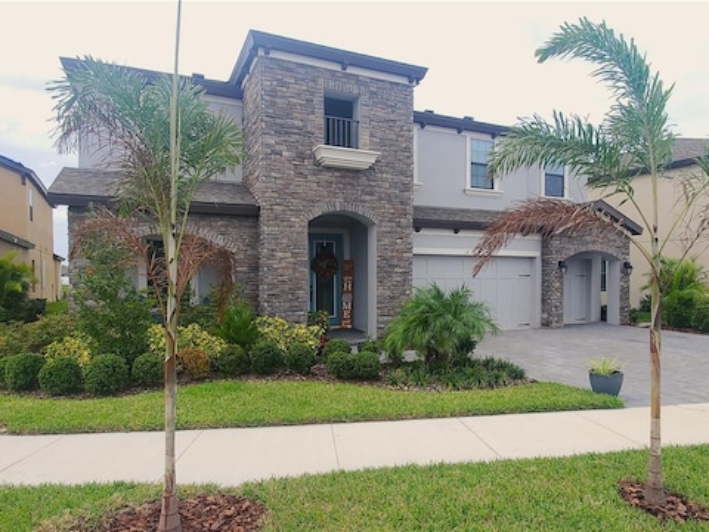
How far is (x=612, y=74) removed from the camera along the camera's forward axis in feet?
14.9

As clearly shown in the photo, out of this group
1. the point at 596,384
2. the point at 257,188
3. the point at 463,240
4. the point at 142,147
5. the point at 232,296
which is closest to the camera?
the point at 142,147

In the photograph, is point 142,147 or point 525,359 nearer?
point 142,147

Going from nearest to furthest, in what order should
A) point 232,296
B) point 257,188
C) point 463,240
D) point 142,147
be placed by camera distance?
point 142,147, point 232,296, point 257,188, point 463,240

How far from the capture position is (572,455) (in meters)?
4.97

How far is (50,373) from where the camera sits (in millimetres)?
7576

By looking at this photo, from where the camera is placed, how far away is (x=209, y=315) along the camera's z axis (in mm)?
10276

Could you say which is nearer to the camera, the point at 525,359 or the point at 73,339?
the point at 73,339

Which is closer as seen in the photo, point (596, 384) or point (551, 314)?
point (596, 384)

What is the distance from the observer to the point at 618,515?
3.72 m

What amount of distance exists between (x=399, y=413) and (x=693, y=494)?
3497 millimetres

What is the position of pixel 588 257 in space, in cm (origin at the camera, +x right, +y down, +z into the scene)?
(934, -32, 1765)

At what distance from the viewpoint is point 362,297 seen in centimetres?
1412

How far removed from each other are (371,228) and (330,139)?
8.77ft

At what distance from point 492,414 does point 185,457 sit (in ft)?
13.5

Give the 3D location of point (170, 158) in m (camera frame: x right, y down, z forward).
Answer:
(-1.56, -0.91, 4.00)

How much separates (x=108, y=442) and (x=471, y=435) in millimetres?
4433

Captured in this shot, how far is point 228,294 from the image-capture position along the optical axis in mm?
9269

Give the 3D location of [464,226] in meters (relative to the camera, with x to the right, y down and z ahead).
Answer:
(3.51, -1.24, 14.28)

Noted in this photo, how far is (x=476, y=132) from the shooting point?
1584 centimetres

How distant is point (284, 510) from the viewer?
3.85m

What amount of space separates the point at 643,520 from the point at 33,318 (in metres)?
17.8

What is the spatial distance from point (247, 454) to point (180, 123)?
140 inches
